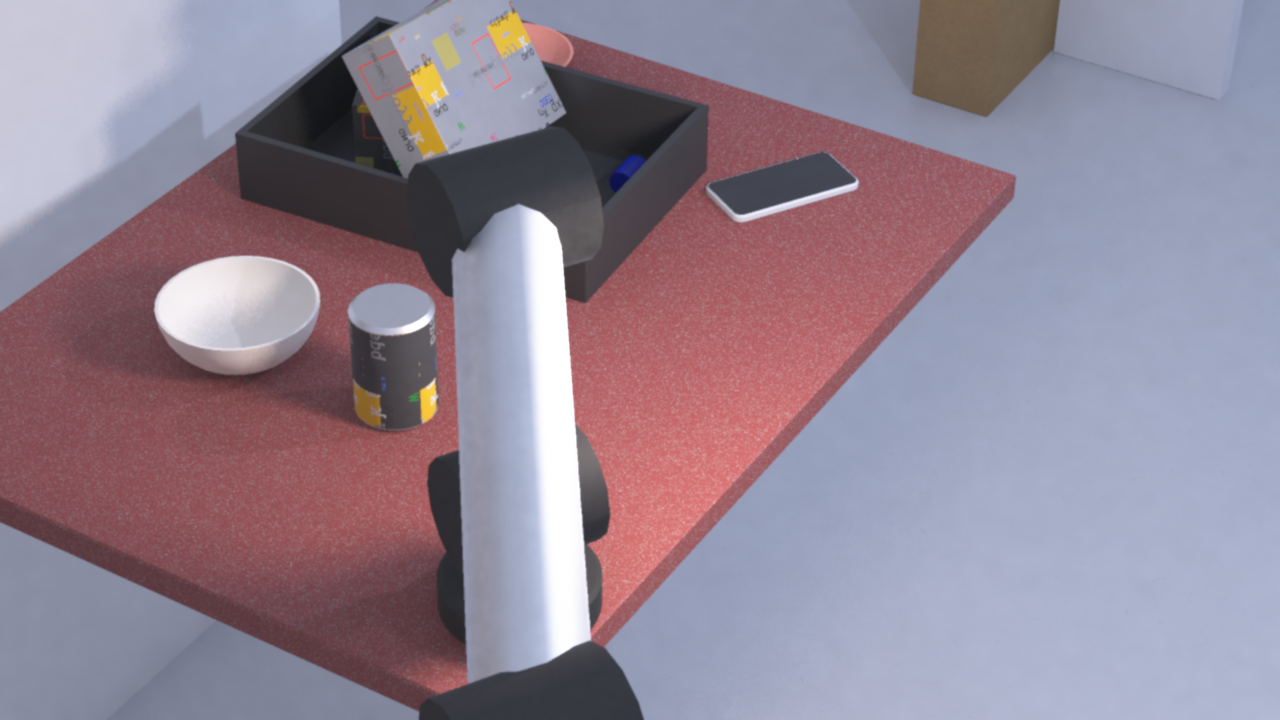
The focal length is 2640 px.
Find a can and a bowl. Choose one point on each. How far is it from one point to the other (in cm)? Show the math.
Can: at (394, 357), depth ≈ 223.5 cm
Bowl: at (238, 313), depth ≈ 240.8 cm
Difference in the image plane ≈ 16.3 cm
Depth difference = 240.8 − 223.5 = 17.3 cm
Total distance = √(difference in the image plane² + depth difference²) = √(16.3² + 17.3²) = 23.8 cm
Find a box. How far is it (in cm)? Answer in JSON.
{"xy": [453, 80], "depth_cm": 250.8}
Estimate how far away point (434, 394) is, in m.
2.29
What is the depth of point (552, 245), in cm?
184.9
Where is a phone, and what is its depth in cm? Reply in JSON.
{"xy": [781, 186], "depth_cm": 259.5}
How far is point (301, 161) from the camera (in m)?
2.51
